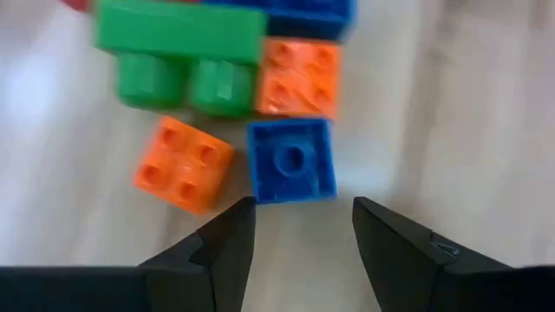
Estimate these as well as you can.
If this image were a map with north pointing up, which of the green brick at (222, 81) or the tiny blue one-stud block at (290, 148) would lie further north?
the green brick
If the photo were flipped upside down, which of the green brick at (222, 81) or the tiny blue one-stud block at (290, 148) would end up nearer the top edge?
the tiny blue one-stud block
